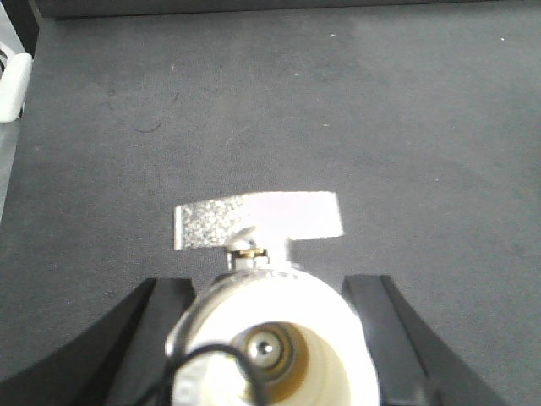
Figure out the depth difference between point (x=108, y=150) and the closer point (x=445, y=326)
approximately 11.5 cm
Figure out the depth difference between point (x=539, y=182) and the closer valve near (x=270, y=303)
approximately 50.3 cm
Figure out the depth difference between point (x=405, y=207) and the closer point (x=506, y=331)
approximately 8.7 cm
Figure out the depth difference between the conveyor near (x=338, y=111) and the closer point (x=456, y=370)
approximately 57.3 cm
